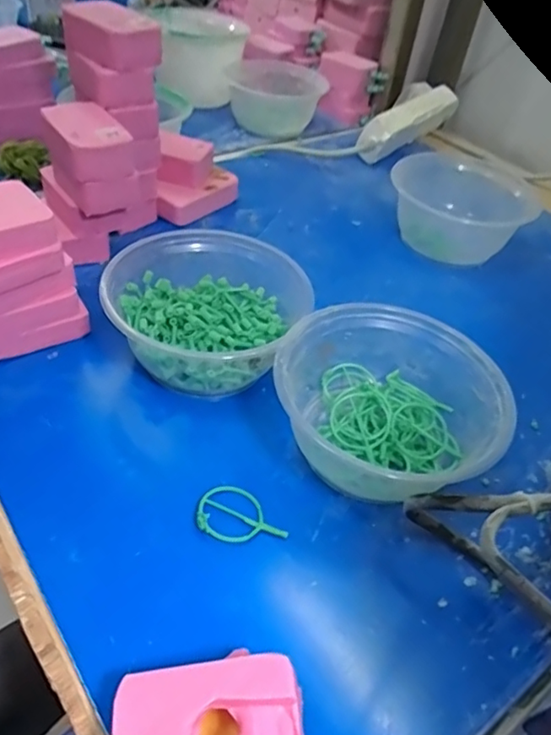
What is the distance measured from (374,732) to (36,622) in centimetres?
16.2

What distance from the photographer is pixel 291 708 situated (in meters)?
0.21

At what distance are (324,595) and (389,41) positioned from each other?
0.70m

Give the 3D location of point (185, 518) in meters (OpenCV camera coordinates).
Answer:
(-0.050, 0.083, 0.309)

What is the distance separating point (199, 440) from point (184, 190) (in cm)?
27.1

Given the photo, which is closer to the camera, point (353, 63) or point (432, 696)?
point (432, 696)

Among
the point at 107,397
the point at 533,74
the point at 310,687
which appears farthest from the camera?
the point at 533,74

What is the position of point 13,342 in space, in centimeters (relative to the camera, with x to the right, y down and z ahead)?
(-17.3, -1.7, 37.1)

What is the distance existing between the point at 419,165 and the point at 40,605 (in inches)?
19.31

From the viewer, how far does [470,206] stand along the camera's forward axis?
1.847ft

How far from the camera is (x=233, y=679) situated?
8.54 inches

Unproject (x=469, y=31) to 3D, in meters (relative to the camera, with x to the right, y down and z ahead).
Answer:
(0.239, -0.414, 0.691)

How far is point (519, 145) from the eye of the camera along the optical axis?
71.3 centimetres

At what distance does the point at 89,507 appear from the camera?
1.011 ft

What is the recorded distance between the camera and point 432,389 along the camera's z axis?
0.38 metres

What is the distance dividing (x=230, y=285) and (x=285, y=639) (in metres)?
0.23

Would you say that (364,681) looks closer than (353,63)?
Yes

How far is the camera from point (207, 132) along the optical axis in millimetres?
708

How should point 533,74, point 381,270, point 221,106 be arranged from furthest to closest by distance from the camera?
point 221,106 → point 533,74 → point 381,270

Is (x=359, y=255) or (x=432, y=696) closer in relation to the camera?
(x=432, y=696)

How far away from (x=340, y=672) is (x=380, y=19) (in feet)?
2.57

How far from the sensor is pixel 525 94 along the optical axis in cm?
69.5

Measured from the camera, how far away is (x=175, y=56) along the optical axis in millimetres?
696
